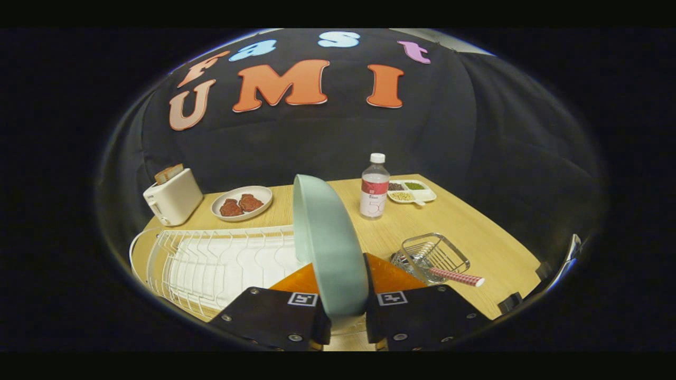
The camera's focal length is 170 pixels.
- Is the spot at x=374, y=129 or is the dish rack seen at x=211, y=264 the farther one from the camera?
- The spot at x=374, y=129
- Please tell me the depth of the table seen at x=475, y=232 as seen from the camera.
- Approx. 33.8 centimetres
- Please identify which of the spot at x=398, y=135 and the spot at x=264, y=124 is nearest the camera.
- The spot at x=264, y=124
- Work out how far the spot at x=253, y=202 is from the camera's viewpoint.
- Approx. 44.6 centimetres
- depth of the spot at x=366, y=182
- Approx. 36.7 centimetres
- The spot at x=250, y=121 is how far from the camera?
- Approx. 49.5 centimetres
- how far apart the spot at x=366, y=182 and the dish rack seen at x=211, y=264
- Approx. 38.3 centimetres
